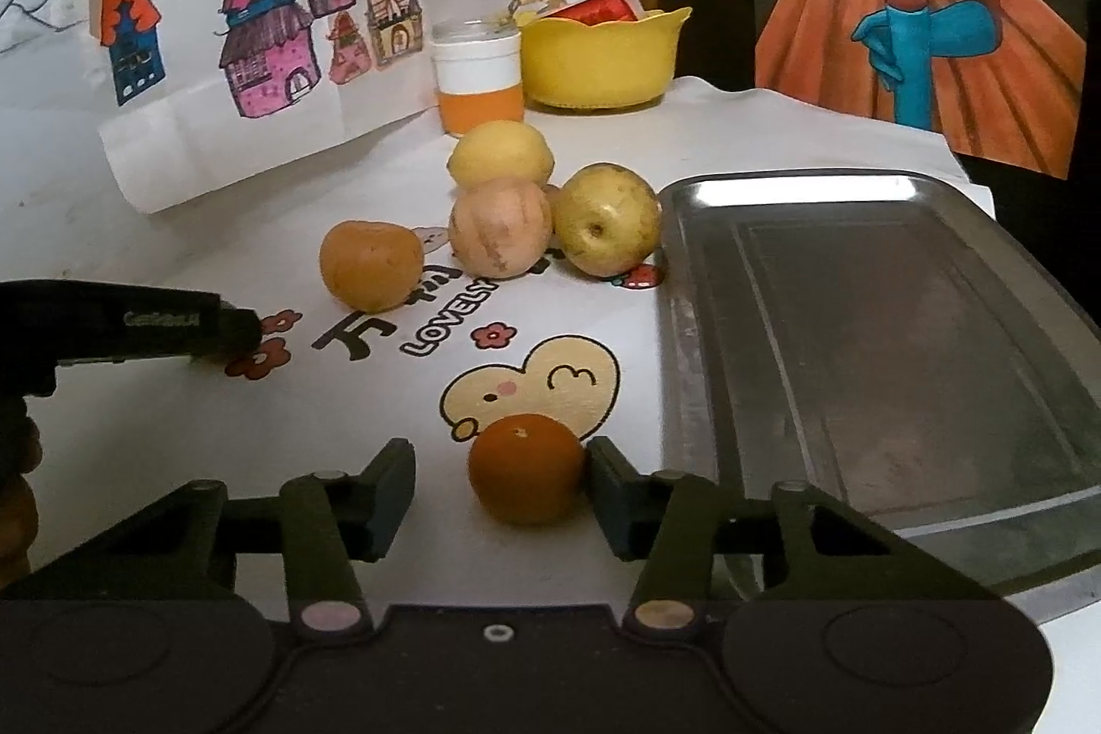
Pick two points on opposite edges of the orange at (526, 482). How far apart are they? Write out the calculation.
Actual size ≈ 3.2 cm
Opposite edges: (526, 413), (526, 527)
Apparent size = 527 − 413 = 114 px
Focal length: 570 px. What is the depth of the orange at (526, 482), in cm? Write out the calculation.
Distance from the camera = focal length × actual size ÷ apparent size = 570 × 3.2 ÷ 114 = 16.0 cm
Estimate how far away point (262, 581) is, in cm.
13.8
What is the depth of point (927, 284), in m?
0.223
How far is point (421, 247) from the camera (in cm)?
26.0
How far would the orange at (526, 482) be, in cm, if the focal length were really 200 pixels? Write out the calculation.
Distance from the camera = focal length × actual size ÷ apparent size = 200 × 3.2 ÷ 114 = 5.6 cm
